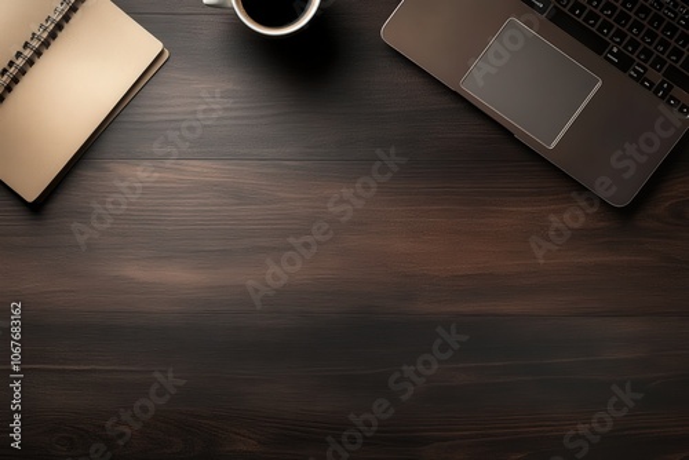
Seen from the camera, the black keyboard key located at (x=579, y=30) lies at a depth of 1.31 metres.
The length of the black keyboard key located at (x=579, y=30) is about 0.07 metres.
